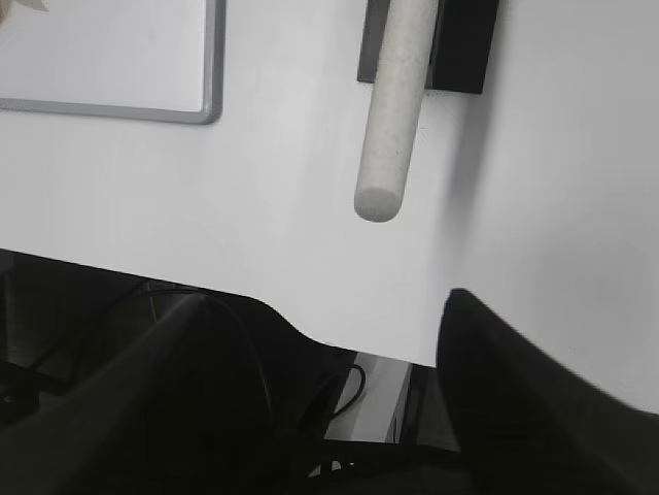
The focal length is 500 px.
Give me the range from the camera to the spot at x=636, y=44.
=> 29.0cm.
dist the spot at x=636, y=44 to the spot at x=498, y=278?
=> 15.8cm.
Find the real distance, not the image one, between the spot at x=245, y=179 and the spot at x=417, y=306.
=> 14.8cm.
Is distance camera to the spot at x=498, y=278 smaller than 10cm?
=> No.
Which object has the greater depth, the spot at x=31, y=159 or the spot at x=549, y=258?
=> The spot at x=31, y=159.
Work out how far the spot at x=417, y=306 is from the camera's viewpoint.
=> 34.8cm.
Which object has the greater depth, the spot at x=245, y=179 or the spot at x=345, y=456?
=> The spot at x=345, y=456.
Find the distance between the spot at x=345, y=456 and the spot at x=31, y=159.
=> 33.6cm.
